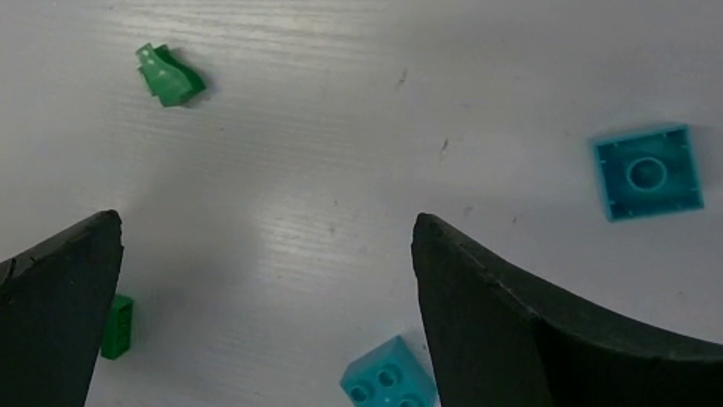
A bar sliding in from the left side of the image would reach which one last, the teal-blue lego at (389, 388) or the tiny green brick at (116, 342)?
[A] the tiny green brick
[B] the teal-blue lego
[B]
A cursor meant for the tiny green brick at (116, 342) was placed on the teal-blue lego at (389, 388) by mistake. Which direction, as seen in this photo, corrects it: right or left?
[A] left
[B] right
[A]
